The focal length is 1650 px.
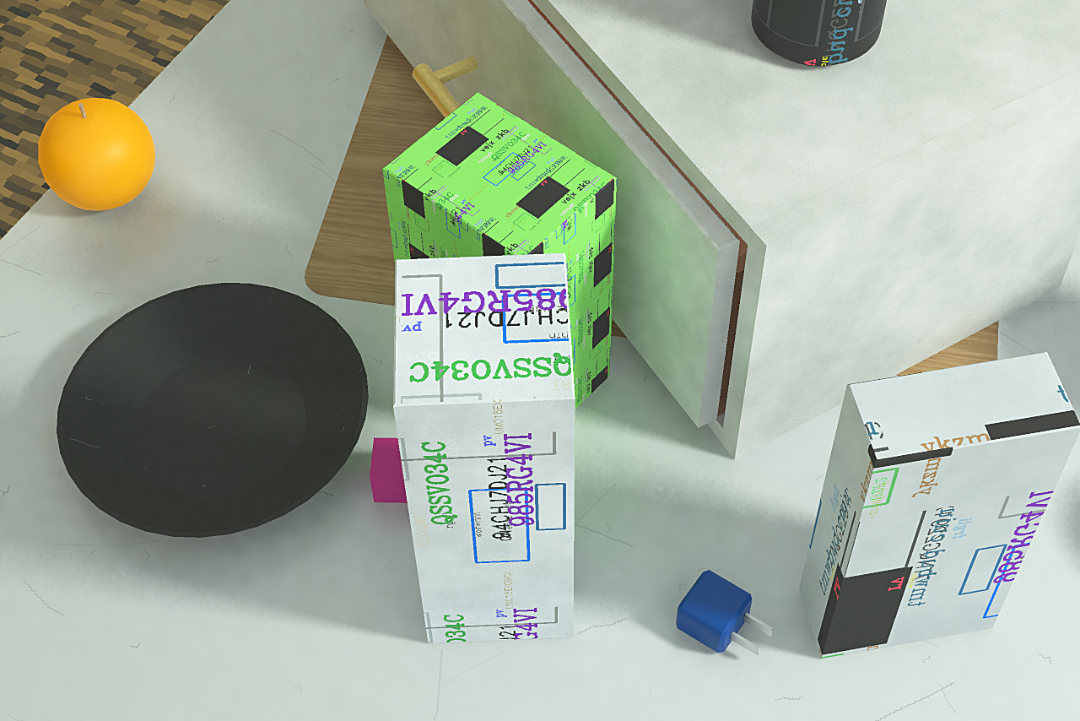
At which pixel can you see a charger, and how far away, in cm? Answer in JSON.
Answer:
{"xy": [717, 614], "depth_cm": 81.0}

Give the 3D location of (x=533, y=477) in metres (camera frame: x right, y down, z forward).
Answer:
(-0.003, 0.050, 0.708)

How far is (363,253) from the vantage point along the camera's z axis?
3.217 ft

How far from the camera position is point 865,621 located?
79.5 centimetres

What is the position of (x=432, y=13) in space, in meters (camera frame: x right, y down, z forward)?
(-0.064, -0.205, 0.977)

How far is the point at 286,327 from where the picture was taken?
36.60 inches

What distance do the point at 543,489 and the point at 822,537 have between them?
0.15m

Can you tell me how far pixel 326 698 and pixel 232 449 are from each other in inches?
6.17

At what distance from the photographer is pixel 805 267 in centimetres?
78.1

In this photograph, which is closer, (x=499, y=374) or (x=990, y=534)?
(x=499, y=374)

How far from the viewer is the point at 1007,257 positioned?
2.926ft

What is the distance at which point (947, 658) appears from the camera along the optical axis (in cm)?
82.0

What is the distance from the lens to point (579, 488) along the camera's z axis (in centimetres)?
88.2

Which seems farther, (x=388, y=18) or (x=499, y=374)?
(x=388, y=18)

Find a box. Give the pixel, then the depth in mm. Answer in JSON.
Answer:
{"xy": [933, 501], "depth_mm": 711}

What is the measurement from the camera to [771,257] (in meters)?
0.76

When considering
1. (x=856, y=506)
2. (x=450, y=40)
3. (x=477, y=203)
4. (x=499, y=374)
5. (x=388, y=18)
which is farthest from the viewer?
(x=388, y=18)

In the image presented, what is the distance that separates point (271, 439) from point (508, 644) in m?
0.18

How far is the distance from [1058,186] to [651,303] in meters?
0.22
